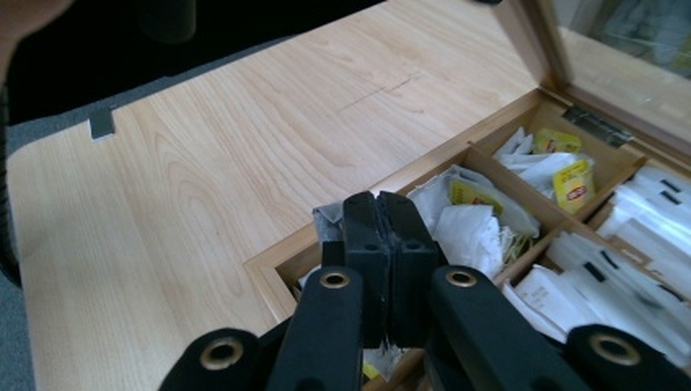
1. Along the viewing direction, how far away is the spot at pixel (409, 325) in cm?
7.9 cm
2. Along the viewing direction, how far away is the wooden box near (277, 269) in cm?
17.3 cm
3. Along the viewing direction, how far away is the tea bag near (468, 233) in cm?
18.2 cm
